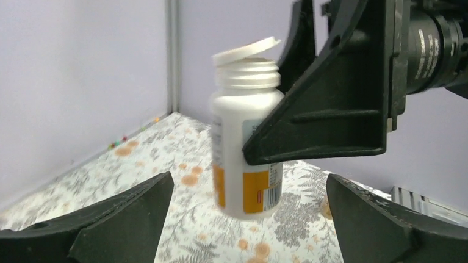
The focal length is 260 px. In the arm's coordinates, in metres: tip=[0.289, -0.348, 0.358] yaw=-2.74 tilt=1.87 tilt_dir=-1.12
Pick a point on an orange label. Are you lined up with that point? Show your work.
Orange label: pixel (254, 191)
Where the gripper would land if lowered straight down: (243, 207)
Error right in the image ~ 0.006 m
Error up in the image ~ 0.006 m
Image right, in the arm's axes = (cos(yaw), sin(yaw)) = (cos(-2.74), sin(-2.74)) = (-0.920, -0.391)
Image up, in the arm's axes = (-sin(yaw), cos(yaw)) = (0.391, -0.920)
Move = error right * image right + error up * image up = 0.006 * (-0.920, -0.391) + 0.006 * (0.391, -0.920) = (-0.003, -0.008) m
New position = tip + move = (0.289, -0.348) + (-0.003, -0.008) = (0.286, -0.356) m
Distance to move = sqrt((-0.003)**2 + (-0.008)**2) = 0.009 m
Lined up (within 0.02 m)? 0.009 < 0.02, so yes
